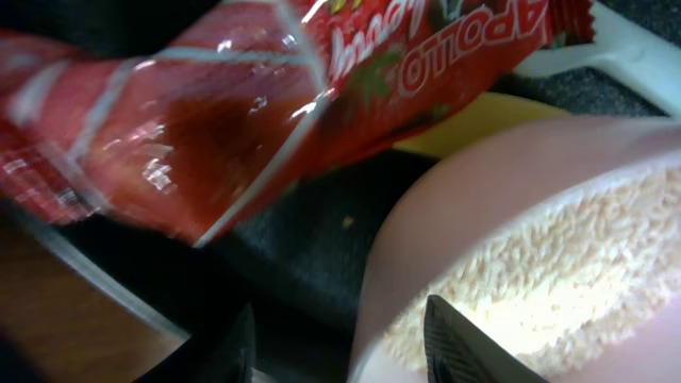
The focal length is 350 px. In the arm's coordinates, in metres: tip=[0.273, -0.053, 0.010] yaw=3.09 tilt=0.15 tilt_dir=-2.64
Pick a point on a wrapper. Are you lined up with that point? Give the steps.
Wrapper: pixel (176, 133)
Going straight down, the gripper lands at: (332, 265)
Offset right in the picture ≈ -0.032 m
Offset up in the picture ≈ 0.052 m
Picture right, in the arm's axes = (cos(yaw), sin(yaw)) = (cos(3.09), sin(3.09)) = (-0.999, 0.052)
Picture up, in the arm's axes = (-sin(yaw), cos(yaw)) = (-0.052, -0.999)
Move = offset right × picture right + offset up × picture up = -0.032 × (-0.999, 0.052) + 0.052 × (-0.052, -0.999) = (0.029, -0.054) m
Target = tip + move = (0.273, -0.053) + (0.029, -0.054) = (0.302, -0.107) m
Distance to move = √(0.029² + (-0.054)²) = 0.061 m
Lined up (within 0.02 m)? 0.061 ≥ 0.02, so no
